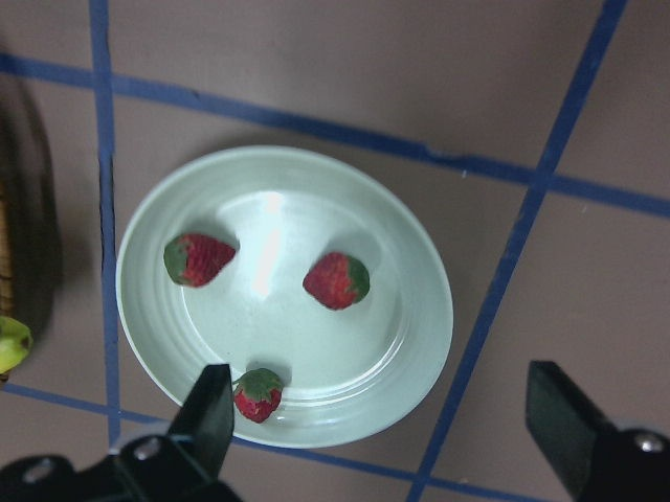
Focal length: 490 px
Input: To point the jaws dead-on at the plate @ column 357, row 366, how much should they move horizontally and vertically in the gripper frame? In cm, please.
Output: 0.6 cm to the left, 6.9 cm down
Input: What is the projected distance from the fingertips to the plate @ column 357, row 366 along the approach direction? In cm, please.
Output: Roughly 14.7 cm
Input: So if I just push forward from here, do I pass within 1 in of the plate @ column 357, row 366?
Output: No
